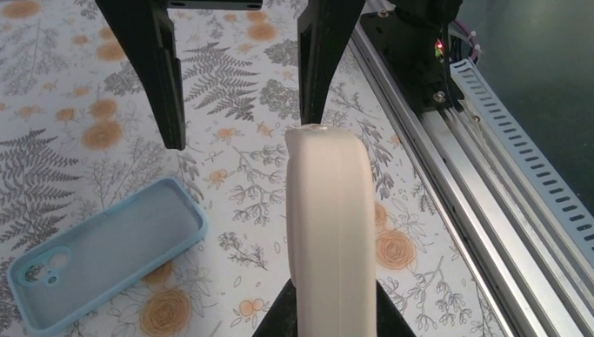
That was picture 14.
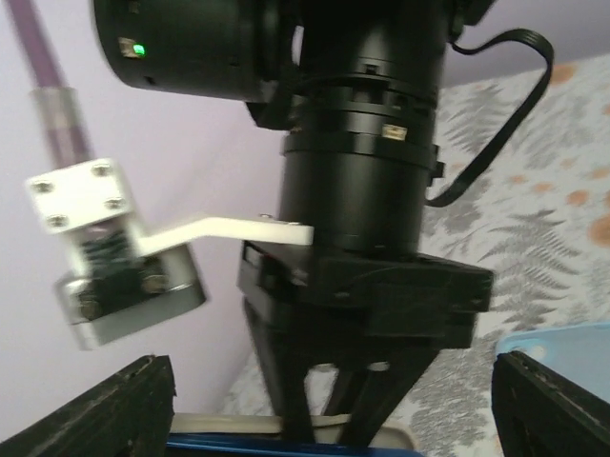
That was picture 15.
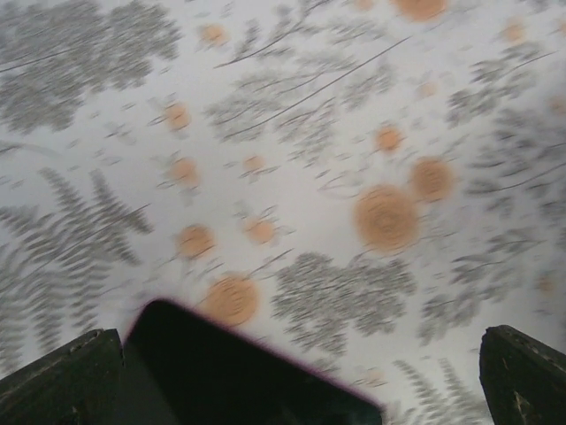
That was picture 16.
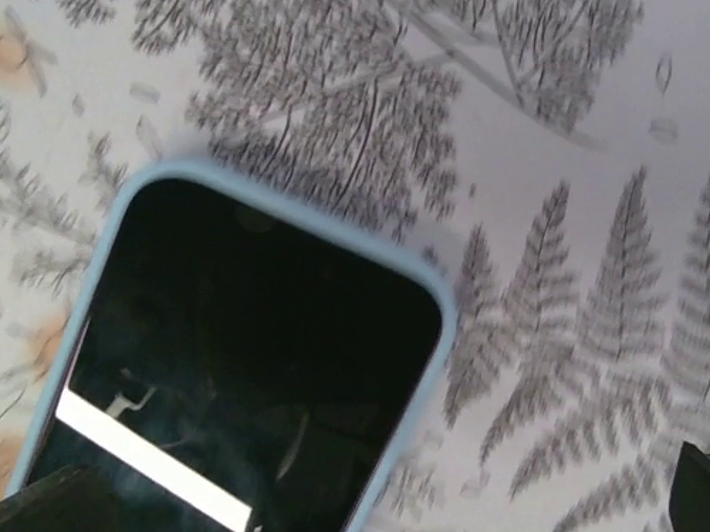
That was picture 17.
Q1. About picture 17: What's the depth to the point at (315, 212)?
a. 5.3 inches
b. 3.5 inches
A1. a.

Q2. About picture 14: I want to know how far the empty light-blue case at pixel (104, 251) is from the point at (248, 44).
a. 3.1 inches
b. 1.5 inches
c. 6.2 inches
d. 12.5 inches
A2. d.

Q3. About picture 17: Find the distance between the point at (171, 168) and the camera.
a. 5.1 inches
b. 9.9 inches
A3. a.

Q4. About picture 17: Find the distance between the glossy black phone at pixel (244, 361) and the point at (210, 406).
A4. 0.5 inches.

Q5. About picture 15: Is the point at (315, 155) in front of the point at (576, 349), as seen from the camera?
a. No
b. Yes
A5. b.

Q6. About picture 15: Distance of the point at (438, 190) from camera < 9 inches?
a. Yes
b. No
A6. b.

